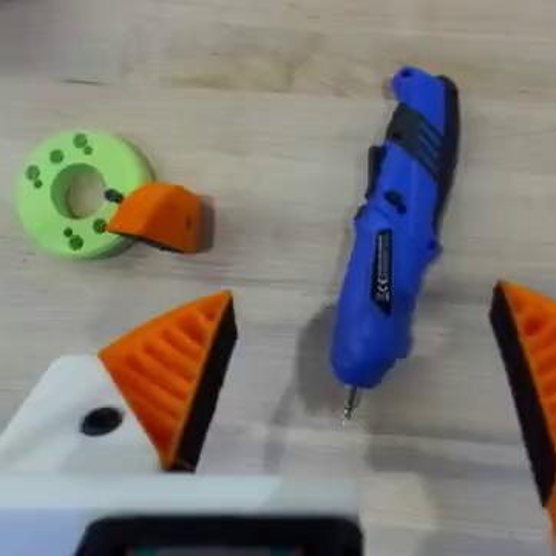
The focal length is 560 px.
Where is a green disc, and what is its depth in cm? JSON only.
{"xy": [82, 149], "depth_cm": 38.1}
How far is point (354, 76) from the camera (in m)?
0.396
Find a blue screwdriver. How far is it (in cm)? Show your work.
Pixel: (414, 159)
Opposite edges: (366, 388), (429, 73)
Apparent size = √((429 − 366)² + (388 − 73)²) = 321 px
Actual size ≈ 20.1 cm
Distance from the camera = focal length × actual size ÷ apparent size = 560 × 20.1 ÷ 321 = 35.1 cm
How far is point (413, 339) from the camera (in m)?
0.377
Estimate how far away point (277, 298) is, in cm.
38.4
